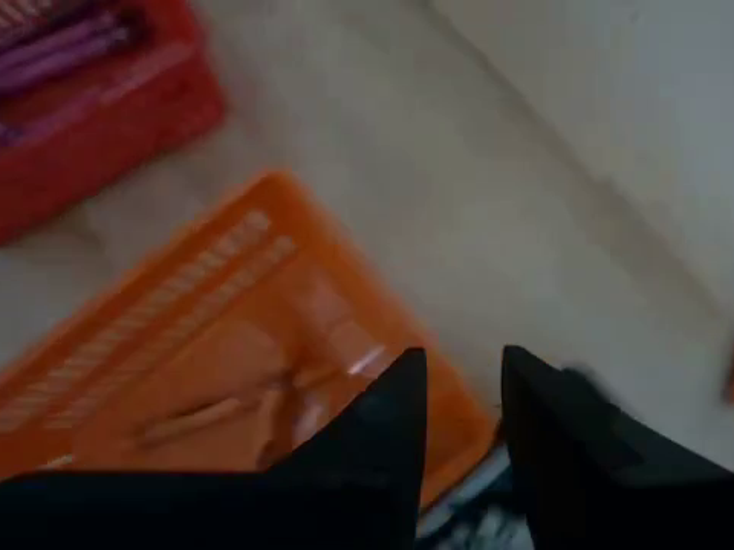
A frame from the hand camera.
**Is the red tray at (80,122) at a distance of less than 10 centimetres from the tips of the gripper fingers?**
no

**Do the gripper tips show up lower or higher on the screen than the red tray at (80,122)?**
lower

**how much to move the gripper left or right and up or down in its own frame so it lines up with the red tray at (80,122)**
13.2 centimetres to the left; 4.5 centimetres up

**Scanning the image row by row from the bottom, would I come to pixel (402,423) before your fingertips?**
yes

